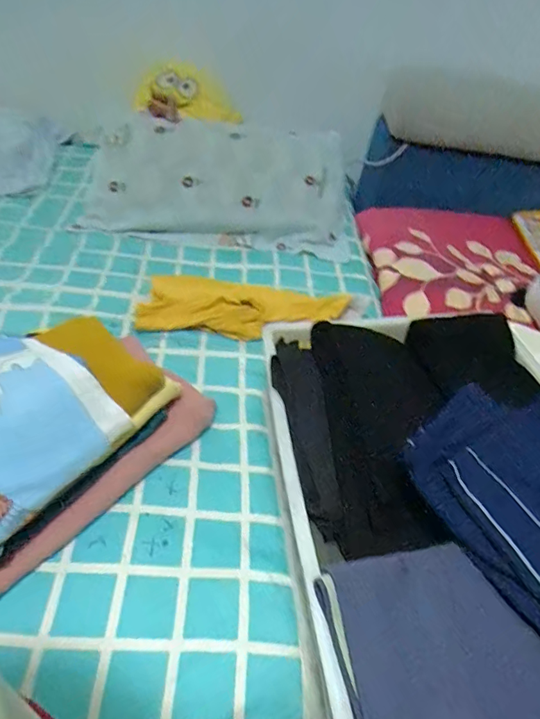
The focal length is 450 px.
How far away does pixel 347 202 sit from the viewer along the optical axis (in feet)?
4.268

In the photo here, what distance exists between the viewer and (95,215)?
1059 millimetres

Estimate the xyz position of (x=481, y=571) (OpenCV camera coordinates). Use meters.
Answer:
(0.215, 0.216, 0.455)

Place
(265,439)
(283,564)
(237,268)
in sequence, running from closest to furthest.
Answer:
1. (283,564)
2. (265,439)
3. (237,268)

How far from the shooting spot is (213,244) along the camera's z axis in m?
1.109

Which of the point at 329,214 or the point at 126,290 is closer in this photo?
the point at 126,290

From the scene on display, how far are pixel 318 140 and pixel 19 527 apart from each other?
105.0 centimetres

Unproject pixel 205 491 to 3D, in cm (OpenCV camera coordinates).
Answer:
(-9.4, 19.4, 65.4)

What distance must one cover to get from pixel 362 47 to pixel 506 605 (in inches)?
45.06

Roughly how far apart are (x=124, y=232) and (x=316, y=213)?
1.542 feet

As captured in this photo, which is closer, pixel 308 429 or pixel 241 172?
pixel 308 429

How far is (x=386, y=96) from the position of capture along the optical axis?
3.832 ft

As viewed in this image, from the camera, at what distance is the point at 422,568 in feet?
1.519

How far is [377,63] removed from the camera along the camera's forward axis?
1.088 meters

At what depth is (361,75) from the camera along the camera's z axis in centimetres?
110.1

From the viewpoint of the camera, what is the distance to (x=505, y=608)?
17.18 inches

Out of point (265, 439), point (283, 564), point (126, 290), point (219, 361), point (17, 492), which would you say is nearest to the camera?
point (17, 492)

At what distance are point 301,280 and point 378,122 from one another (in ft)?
1.777

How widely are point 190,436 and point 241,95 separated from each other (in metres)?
0.802

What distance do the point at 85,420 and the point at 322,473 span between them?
31.3cm

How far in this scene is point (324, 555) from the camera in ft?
1.655

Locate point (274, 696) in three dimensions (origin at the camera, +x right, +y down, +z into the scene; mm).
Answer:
(5, 373, 495)

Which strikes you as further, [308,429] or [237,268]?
[237,268]
